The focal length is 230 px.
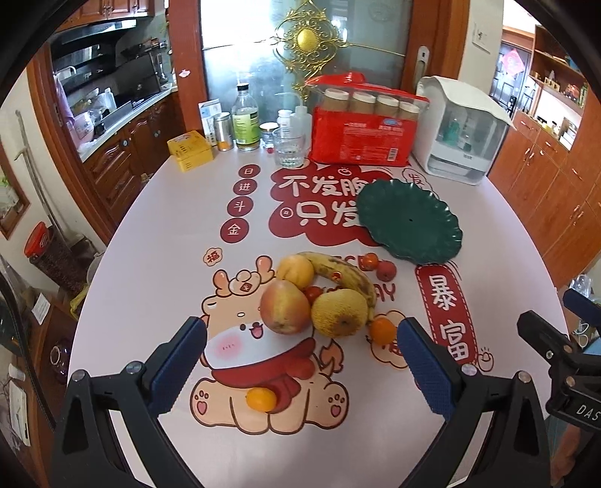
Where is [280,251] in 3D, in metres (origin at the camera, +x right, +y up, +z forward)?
(-0.032, 0.005, 0.390)

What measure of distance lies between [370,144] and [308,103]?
0.233 meters

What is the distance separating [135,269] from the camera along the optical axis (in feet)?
1.171

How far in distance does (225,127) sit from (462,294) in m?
0.698

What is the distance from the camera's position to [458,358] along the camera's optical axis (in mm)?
272

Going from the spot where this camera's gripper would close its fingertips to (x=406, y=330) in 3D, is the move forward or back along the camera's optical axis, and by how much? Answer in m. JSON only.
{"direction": "back", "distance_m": 0.031}

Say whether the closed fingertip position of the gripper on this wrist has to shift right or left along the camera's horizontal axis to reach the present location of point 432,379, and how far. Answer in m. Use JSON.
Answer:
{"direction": "right", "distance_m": 0.053}

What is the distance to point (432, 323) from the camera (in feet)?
1.024

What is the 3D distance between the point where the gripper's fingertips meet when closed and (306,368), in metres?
0.159

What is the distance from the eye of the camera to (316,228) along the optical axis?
0.424m

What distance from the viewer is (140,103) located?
1.196m

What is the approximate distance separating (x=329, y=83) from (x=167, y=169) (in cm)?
49.5

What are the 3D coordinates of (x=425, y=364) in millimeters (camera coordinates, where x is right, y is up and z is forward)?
(52, -46, 77)

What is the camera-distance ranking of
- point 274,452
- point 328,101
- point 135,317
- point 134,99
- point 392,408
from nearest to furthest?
point 274,452, point 392,408, point 135,317, point 328,101, point 134,99

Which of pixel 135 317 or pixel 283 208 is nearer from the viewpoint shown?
pixel 135 317

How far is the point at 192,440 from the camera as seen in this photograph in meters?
0.203

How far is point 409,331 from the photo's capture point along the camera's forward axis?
0.313 ft

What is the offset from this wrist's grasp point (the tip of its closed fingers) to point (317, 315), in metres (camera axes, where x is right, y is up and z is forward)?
(0.022, -0.039, 0.141)

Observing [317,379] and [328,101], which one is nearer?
[317,379]

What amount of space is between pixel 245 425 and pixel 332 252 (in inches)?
11.87

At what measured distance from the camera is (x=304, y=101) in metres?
0.567

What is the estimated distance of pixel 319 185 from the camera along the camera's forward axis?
507 millimetres

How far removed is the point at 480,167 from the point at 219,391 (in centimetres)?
81.6

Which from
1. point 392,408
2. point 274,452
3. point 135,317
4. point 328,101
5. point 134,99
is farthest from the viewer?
point 134,99

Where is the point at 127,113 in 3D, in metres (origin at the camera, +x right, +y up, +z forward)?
(-1.202, 0.983, 1.046)

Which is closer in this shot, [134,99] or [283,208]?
[283,208]

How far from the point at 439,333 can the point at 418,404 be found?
0.118m
